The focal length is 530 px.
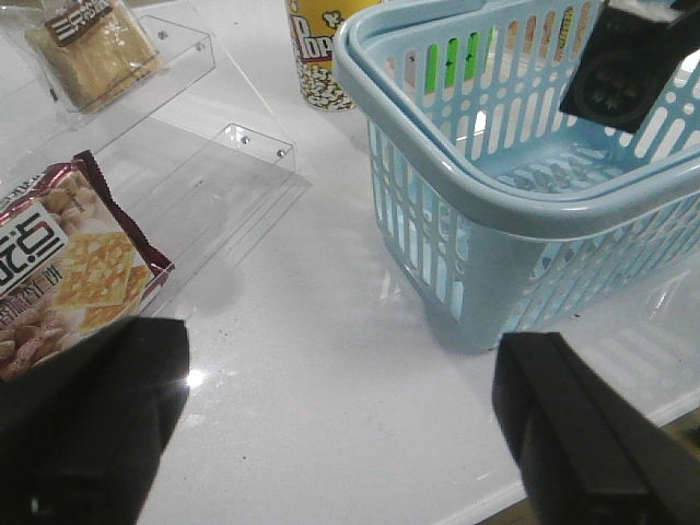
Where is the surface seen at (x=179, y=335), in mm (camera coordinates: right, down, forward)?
(-33, 19, 104)

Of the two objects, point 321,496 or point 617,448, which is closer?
point 617,448

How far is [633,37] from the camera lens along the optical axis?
0.958 ft

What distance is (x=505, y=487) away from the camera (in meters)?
0.34

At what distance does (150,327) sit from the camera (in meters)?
0.10

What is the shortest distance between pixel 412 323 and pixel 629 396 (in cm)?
16.0

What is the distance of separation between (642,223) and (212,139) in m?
0.43

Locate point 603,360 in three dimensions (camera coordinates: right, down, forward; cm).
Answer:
(18.7, 9.1, 40.2)

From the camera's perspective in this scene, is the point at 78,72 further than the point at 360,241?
No

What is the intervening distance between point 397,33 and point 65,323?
1.013 feet

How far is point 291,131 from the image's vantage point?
0.59 meters

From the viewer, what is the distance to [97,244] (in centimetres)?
38.1

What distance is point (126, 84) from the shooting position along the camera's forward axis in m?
0.42

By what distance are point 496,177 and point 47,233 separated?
1.263 feet

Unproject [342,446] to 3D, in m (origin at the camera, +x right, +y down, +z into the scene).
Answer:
(-0.005, 0.140, 0.361)

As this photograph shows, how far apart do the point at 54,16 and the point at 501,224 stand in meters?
0.34

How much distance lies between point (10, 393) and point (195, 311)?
0.37 metres

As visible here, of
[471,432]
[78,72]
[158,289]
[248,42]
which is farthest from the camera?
[248,42]

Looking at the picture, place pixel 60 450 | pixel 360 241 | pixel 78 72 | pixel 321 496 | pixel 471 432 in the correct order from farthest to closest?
pixel 360 241 > pixel 78 72 > pixel 471 432 > pixel 321 496 > pixel 60 450

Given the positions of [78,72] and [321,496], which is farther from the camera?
[78,72]

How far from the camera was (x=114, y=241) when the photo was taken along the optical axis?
0.39 m

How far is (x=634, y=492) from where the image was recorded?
0.223 ft

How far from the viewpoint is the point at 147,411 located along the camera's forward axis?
3.38 inches
